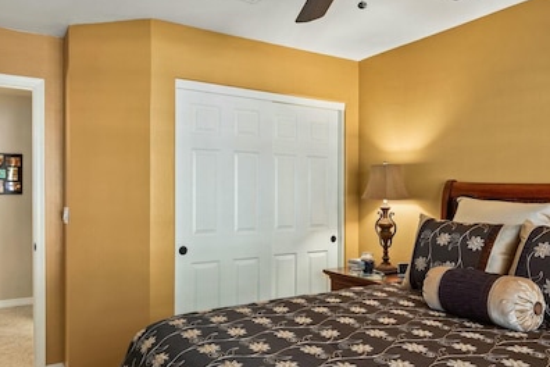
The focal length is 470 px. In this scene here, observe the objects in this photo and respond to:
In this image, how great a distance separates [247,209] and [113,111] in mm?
1193

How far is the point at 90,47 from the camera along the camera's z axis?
3.21 meters

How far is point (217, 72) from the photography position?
3.45m

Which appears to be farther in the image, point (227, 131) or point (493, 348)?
point (227, 131)

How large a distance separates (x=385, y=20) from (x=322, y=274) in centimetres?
206

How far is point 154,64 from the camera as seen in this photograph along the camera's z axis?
3179mm

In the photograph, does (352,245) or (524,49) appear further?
(352,245)

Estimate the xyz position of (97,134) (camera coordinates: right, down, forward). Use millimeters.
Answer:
(-1222, -337, 3213)

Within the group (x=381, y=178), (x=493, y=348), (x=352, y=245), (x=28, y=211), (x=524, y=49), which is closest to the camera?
(x=493, y=348)

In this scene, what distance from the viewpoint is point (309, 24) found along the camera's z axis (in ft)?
10.7

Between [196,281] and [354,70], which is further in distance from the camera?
[354,70]

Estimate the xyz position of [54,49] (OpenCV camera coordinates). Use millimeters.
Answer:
(-1617, -981, 3441)

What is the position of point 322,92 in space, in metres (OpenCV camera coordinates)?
(0.41, -0.77, 3.99)

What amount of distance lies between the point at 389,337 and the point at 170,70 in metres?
2.36

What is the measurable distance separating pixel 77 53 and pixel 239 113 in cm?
120

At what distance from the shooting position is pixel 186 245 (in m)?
3.28

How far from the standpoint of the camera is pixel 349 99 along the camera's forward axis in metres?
4.14

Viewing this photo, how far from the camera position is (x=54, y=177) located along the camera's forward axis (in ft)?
11.2

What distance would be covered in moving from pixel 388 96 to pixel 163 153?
189 centimetres

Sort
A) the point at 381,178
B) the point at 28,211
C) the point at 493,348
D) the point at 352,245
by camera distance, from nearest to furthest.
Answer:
the point at 493,348 → the point at 381,178 → the point at 352,245 → the point at 28,211

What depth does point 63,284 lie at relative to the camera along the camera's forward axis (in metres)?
3.38

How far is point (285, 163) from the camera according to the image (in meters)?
3.78

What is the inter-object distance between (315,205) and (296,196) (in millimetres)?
211
